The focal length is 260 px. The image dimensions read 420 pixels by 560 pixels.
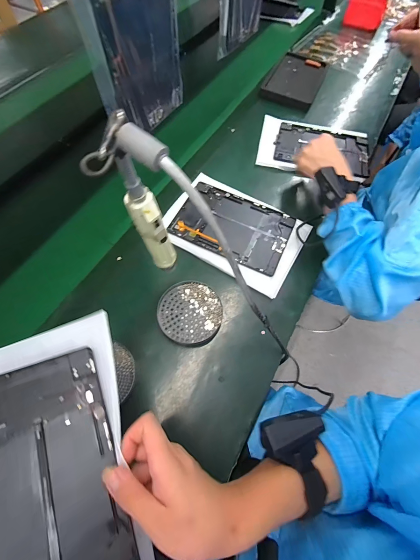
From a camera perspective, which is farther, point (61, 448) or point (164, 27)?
point (164, 27)

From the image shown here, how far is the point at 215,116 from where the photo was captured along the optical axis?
2.404 feet

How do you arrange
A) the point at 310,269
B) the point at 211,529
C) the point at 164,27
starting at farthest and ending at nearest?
the point at 310,269, the point at 164,27, the point at 211,529

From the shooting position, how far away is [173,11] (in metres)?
0.396

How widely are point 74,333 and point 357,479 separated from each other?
0.351 m

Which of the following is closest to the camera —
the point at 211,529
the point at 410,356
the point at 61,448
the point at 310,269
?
the point at 211,529

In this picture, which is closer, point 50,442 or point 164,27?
point 50,442

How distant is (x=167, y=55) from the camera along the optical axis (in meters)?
0.428

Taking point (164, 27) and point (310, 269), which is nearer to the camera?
point (164, 27)

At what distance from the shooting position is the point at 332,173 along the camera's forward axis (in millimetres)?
466

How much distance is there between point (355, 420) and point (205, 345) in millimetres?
241

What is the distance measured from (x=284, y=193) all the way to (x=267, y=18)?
0.889 meters

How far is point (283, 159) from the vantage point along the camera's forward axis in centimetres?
65.9

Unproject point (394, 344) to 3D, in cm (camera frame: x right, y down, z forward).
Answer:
(82.5, 28.8, 117.9)

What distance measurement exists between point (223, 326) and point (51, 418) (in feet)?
0.913

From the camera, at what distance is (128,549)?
24.2 centimetres

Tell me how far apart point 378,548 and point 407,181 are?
520 millimetres

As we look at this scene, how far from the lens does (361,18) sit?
1011mm

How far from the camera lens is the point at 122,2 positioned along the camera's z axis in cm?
32.7

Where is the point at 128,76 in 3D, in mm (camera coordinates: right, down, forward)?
(-117, -292, 377)

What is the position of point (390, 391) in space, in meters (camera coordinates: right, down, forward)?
(0.762, 0.470, 1.111)

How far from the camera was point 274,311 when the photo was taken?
487 millimetres

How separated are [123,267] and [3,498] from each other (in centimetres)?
36.0
